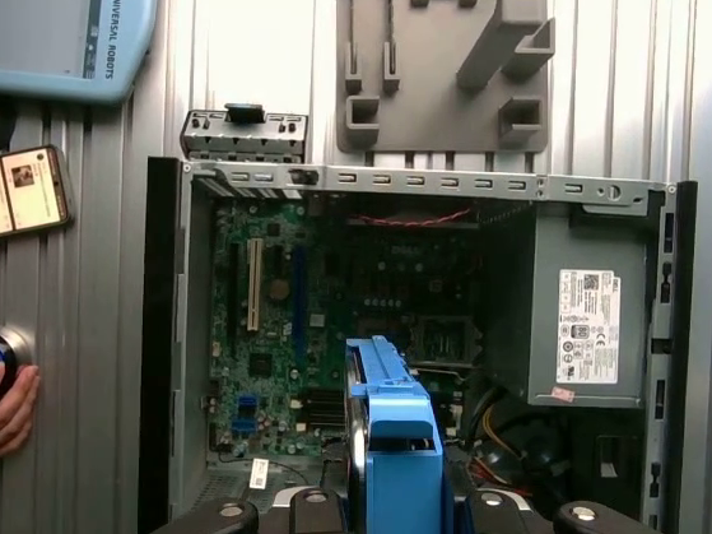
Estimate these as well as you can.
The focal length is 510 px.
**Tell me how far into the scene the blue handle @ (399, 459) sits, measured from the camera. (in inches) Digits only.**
5.3

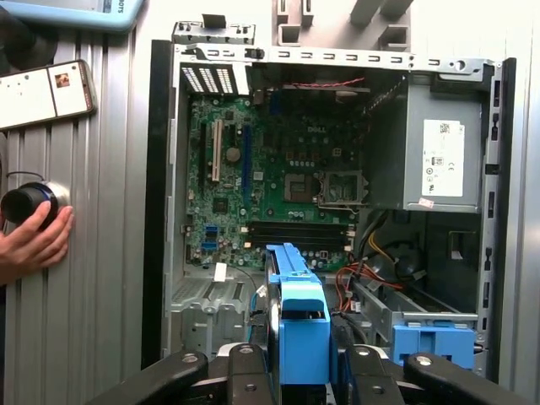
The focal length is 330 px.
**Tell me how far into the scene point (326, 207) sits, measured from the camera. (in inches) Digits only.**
18.7

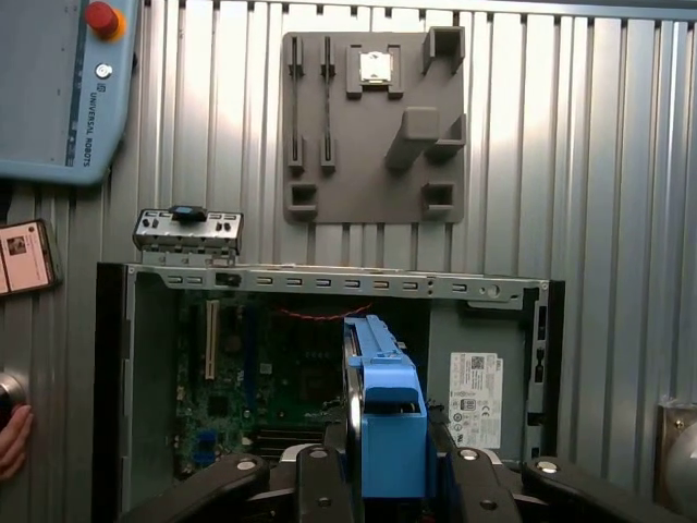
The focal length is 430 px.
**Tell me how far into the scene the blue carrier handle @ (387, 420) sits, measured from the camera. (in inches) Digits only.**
5.3

